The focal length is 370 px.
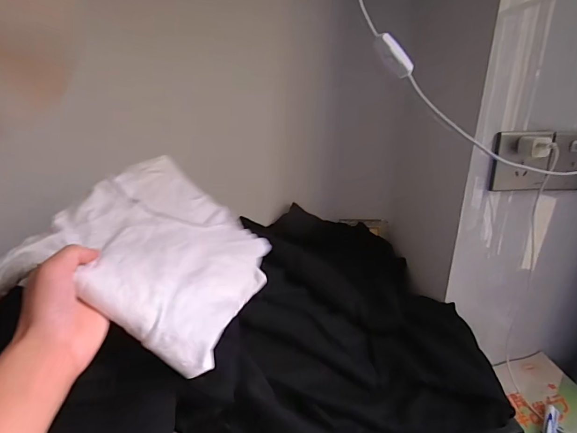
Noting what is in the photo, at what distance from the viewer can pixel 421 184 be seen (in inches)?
26.47

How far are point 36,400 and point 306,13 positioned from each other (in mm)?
686

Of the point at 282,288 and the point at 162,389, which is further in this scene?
the point at 282,288

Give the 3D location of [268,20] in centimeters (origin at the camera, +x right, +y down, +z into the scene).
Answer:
(-3.7, -35.9, 67.3)

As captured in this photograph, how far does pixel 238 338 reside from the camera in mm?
475

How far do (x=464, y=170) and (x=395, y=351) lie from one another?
292mm

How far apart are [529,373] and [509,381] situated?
5.4cm

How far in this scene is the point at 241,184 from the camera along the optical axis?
0.770 metres

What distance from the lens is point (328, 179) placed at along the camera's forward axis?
0.798m

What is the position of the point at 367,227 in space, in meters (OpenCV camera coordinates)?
(0.168, 0.023, 0.778)

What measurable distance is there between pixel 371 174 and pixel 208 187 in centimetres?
34.1

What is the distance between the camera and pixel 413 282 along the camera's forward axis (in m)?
0.695

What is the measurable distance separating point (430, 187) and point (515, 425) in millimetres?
368

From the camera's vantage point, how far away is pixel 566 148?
549 mm

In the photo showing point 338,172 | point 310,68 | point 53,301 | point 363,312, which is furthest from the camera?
point 338,172

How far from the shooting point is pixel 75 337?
12.07 inches

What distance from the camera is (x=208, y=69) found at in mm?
684

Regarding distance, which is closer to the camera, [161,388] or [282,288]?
[161,388]

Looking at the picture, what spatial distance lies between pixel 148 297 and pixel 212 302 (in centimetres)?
7.4

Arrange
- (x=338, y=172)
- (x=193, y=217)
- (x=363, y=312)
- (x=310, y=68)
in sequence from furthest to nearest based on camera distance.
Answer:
1. (x=338, y=172)
2. (x=310, y=68)
3. (x=363, y=312)
4. (x=193, y=217)

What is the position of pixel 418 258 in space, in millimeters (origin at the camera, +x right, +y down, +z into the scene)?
(241, 78, 677)

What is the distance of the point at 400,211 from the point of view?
0.730 m

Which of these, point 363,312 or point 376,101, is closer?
point 363,312
